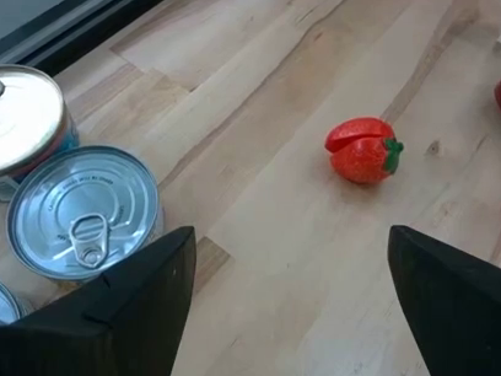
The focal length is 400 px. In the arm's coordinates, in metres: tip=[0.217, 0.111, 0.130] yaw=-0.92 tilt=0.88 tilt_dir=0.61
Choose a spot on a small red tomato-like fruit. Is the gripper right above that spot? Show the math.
Small red tomato-like fruit: pixel (360, 128)
Going straight down, the gripper lands at: (265, 328)
Gap right in the image ~ 0.063 m
Gap up in the image ~ 0.121 m
Image right, in the arm's axes = (cos(yaw), sin(yaw)) = (cos(-0.92), sin(-0.92)) = (0.606, -0.796)
Image up, in the arm's axes = (-sin(yaw), cos(yaw)) = (0.796, 0.606)
Move = gap right * image right + gap up * image up = 0.063 * (0.606, -0.796) + 0.121 * (0.796, 0.606) = (0.134, 0.023) m
Target = tip + move = (0.217, 0.111) + (0.134, 0.023) = (0.351, 0.134) m
Distance to move = sqrt(0.134**2 + 0.023**2) = 0.136 m
Lined up (within 0.02 m)? 0.136 >= 0.02, so no
